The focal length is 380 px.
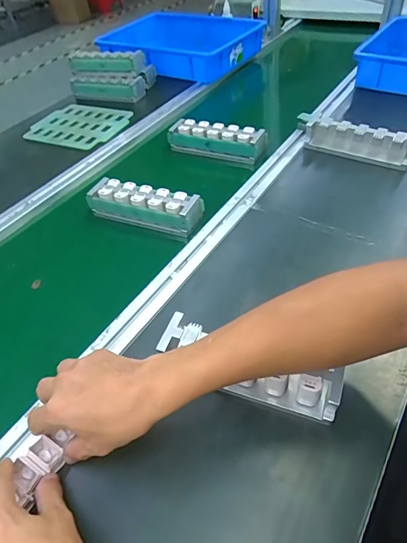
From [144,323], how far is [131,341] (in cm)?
2.9

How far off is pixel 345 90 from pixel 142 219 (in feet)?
2.05

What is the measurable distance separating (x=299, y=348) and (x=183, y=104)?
0.81 meters

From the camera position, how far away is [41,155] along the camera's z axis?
829mm

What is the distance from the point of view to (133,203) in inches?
24.65

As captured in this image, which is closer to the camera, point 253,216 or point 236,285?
point 236,285

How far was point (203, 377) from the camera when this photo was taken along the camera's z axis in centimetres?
31.0

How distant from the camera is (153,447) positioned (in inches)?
14.93

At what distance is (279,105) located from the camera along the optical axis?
132.4cm

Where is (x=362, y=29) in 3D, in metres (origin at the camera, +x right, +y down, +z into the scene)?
(0.531, -0.804, 1.278)

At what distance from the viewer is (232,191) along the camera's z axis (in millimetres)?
824

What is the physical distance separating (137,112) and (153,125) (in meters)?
0.17

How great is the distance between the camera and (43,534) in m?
0.28

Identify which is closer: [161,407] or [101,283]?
[161,407]

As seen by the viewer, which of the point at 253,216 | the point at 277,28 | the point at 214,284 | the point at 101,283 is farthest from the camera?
the point at 277,28

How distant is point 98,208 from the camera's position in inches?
26.17

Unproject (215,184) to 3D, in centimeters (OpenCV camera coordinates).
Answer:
(2.5, -18.9, 83.1)

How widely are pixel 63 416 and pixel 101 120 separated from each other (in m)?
0.78

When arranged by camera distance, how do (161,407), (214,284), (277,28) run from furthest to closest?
1. (277,28)
2. (214,284)
3. (161,407)

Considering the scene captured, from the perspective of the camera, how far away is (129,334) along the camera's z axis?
1.576 feet

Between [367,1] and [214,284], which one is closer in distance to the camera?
[214,284]

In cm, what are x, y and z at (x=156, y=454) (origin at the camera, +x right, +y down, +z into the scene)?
(-4.6, 18.0, 37.3)

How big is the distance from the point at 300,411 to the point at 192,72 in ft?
3.08
